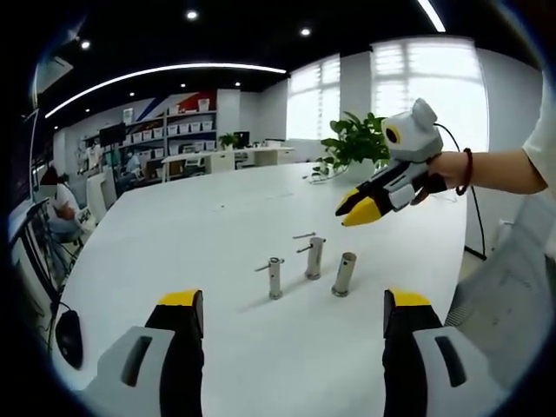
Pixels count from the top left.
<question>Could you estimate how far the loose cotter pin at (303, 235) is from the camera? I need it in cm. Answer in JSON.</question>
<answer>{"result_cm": 39.1}</answer>
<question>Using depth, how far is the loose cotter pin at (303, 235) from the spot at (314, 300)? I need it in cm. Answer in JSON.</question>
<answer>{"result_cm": 17.5}</answer>
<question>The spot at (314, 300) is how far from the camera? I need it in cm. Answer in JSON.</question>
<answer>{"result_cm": 23.1}</answer>
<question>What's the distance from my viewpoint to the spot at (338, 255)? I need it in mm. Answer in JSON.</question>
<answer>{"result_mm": 327}</answer>
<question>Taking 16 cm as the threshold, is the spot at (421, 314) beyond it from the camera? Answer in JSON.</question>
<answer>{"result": false}</answer>
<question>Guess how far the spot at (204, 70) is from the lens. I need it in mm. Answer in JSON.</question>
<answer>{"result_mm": 3510}</answer>
